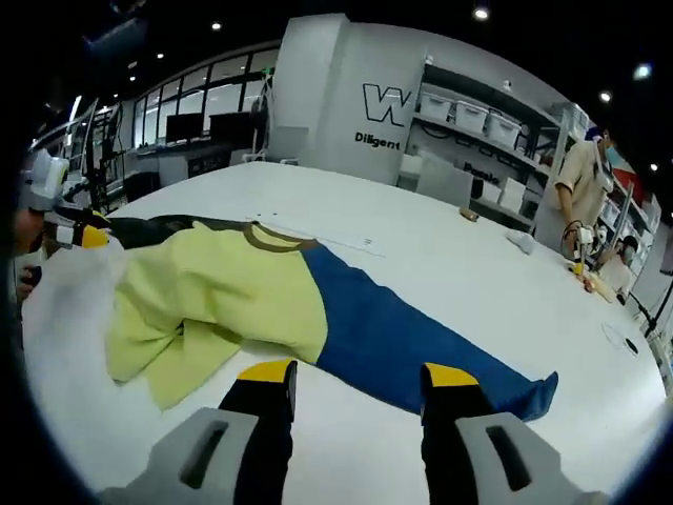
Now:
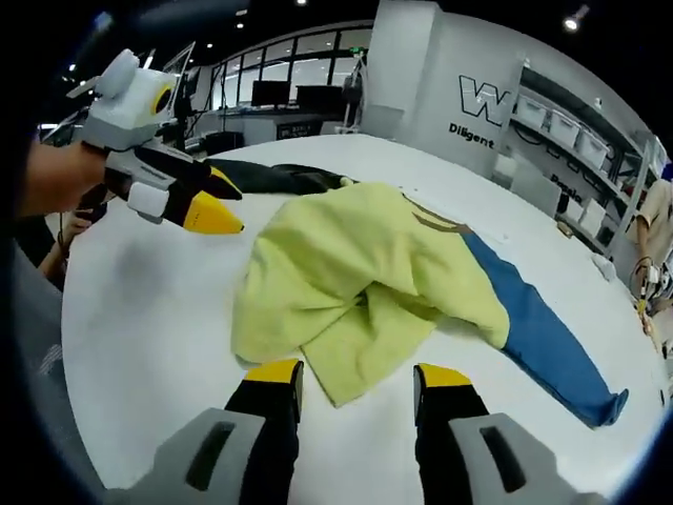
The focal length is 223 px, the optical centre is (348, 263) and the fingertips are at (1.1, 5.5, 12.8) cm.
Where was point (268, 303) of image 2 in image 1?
[117, 338]
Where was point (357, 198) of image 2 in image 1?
[165, 251]
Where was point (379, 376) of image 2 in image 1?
[187, 388]
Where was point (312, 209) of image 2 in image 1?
[139, 265]
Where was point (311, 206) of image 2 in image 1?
[139, 263]
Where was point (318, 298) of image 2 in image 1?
[150, 332]
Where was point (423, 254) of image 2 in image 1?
[218, 288]
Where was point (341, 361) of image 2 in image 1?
[165, 377]
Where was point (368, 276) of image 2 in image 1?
[170, 313]
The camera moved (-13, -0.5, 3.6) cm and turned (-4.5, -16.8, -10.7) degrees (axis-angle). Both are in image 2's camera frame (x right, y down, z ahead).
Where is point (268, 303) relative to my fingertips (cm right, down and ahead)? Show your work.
Match in image 1: (117, 338)
Lens distortion: too large to triangulate
Depth ≈ 13.6 cm
Right of the camera ≈ -5.2 cm
Down from the camera ≈ 2.6 cm
From the fingertips = (right, down, depth) − fingertips = (-5.2, 2.6, 13.6) − (1.1, 5.5, 12.8) = (-6.3, -2.9, 0.8) cm
Between the fingers? no
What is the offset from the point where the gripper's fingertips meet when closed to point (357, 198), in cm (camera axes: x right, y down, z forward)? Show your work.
Match in image 1: (165, 251)
Lens distortion: too large to triangulate
Depth ≈ 16.4 cm
Right of the camera ≈ 0.6 cm
Down from the camera ≈ -5.0 cm
From the fingertips = (right, down, depth) − fingertips = (0.6, -5.0, 16.4) − (1.1, 5.5, 12.8) = (-0.5, -10.5, 3.6) cm
Between the fingers? no
